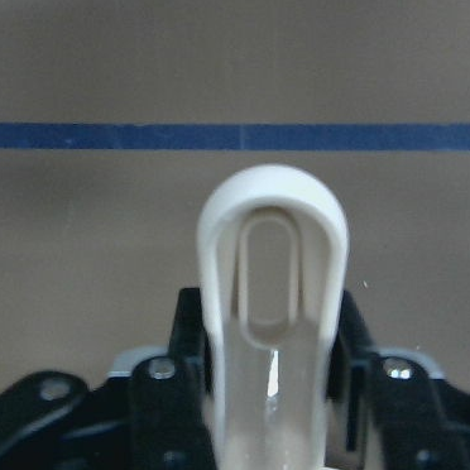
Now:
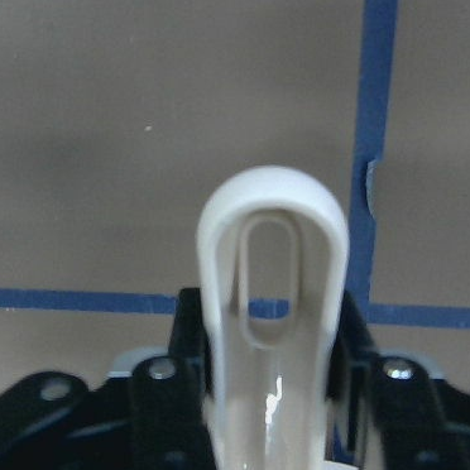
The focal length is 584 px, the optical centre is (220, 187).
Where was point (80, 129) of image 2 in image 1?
out of view
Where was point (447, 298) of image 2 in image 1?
[8, 120]
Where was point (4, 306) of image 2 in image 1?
out of view
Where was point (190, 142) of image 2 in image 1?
out of view
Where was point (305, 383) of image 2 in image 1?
moved
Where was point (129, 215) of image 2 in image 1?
out of view
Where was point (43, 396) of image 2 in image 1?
on the gripper
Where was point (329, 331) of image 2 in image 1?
moved
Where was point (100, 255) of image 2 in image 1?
out of view
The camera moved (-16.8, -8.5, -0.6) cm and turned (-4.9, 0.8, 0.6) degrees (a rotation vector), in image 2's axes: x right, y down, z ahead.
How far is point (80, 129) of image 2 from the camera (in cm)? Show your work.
In image 1: out of view, so can't triangulate
Estimated depth ≈ 21.7 cm
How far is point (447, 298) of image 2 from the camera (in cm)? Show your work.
In image 1: (8, 120)
Lens distortion: small
Without the rotation = (8, 120) rotated by (4.9, -0.8, -0.6) degrees = (-5, 71)
Disparity in x = -5 - 447 = -452 px
Pixels from centre = -5 - 220 = -225 px
Depth = (focal length · move right - pixels from centre · move ahead) / disparity = (584 · (-16.8) - (-225) · (-0.6)) / (-452) = (-9811.2 - 135) / (-452) = -9946.2 / (-452) = 22.0 cm
